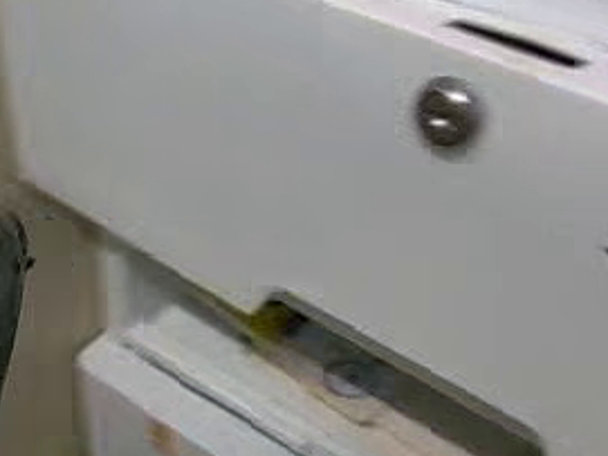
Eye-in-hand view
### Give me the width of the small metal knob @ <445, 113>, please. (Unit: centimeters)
1.8 centimeters

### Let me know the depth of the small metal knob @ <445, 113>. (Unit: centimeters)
24.5 centimeters

